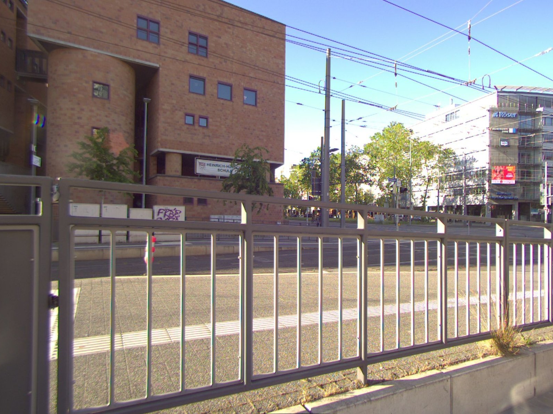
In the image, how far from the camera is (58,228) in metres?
12.0

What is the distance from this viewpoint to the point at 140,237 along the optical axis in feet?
43.4

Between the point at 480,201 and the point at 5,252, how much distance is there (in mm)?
77360

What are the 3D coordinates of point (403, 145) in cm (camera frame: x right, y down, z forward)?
(2506, -1158, 6556)

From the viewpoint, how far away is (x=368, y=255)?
10863 millimetres

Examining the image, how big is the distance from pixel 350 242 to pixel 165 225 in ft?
26.2

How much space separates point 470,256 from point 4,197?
1315 inches

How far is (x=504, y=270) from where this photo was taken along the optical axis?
731 centimetres

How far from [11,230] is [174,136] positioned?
18705 mm

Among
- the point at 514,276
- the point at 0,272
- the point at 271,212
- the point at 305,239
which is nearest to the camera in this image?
the point at 514,276

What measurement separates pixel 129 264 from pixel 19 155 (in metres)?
35.0

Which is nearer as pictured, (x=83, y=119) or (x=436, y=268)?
(x=436, y=268)

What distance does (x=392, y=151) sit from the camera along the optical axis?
67.2 metres

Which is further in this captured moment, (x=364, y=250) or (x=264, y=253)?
(x=364, y=250)

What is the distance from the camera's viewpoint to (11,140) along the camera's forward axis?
35.2 metres

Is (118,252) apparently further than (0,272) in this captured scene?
Yes

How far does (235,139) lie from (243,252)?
21.9 metres

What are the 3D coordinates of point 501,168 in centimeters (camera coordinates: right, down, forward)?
(4290, -714, 6254)

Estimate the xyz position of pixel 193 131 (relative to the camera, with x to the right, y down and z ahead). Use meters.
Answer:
(-7.18, -6.27, 30.06)

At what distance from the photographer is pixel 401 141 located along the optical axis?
66.7 m

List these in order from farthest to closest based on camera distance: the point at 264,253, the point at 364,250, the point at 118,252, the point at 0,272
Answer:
the point at 364,250
the point at 264,253
the point at 118,252
the point at 0,272

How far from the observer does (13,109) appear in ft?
116

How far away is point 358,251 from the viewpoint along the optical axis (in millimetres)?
12136
